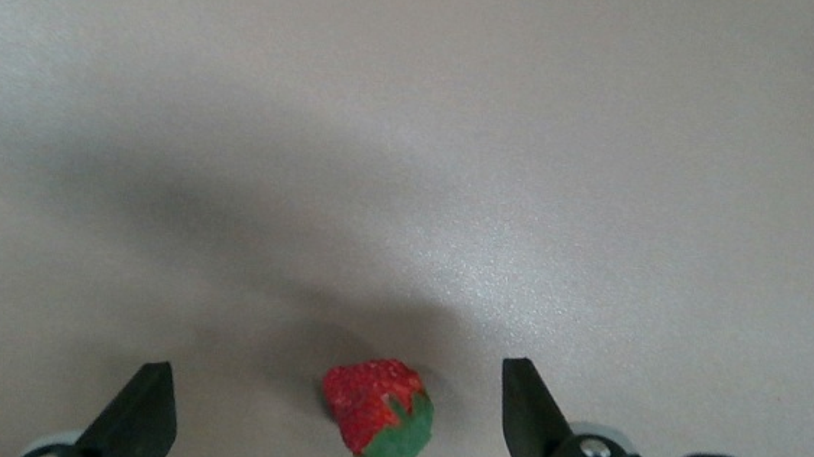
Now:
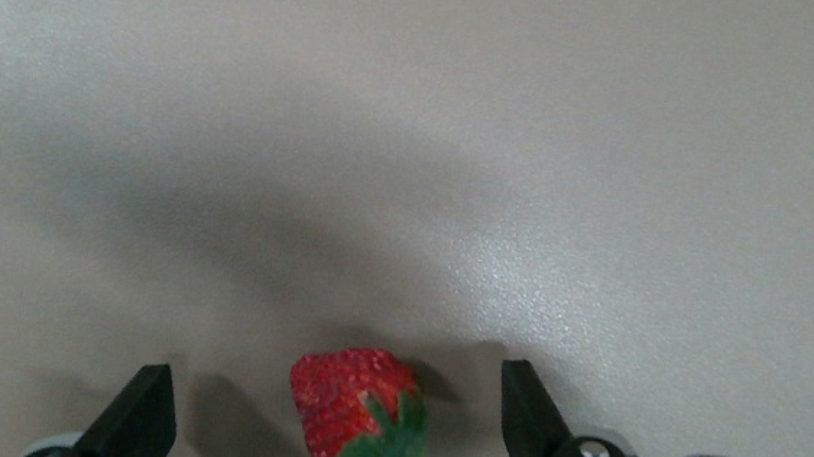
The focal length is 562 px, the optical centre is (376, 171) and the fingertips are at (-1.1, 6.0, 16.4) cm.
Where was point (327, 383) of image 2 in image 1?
[356, 389]
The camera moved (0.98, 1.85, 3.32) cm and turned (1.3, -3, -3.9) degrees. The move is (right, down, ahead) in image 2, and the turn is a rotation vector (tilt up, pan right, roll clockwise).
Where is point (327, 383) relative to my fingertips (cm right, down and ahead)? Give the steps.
Same point in image 1: (356, 389)
Lens distortion: small
Corrected for the turn = (356, 389) rotated by (-1.3, 3, 3.9) degrees = (370, 403)
Disparity in x = 370 − 327 = 43 px
Pixels from centre = 370 − 376 = -6 px
Depth = (focal length × move right − pixels from centre × move ahead) ÷ disparity = (562 × 0.98 − (-6) × 3.32) ÷ 43 = (550.76 − (-19.92)) ÷ 43 = 570.68 ÷ 43 = 13.3 cm
Right of the camera = (x − centre x) × depth ÷ focal length = (327 − 376) × 13.3 ÷ 562 = -1.2 cm
Down from the camera = (y − centre y) × depth ÷ focal length = (383 − 171) × 13.3 ÷ 562 = 5.0 cm
Offset = (right, down, depth) − fingertips = (-1.2, 5.0, 13.3) − (-1.1, 6.0, 16.4) = (-0.1, -1.0, -3.1) cm
Is that point where the fingertips would close? maybe
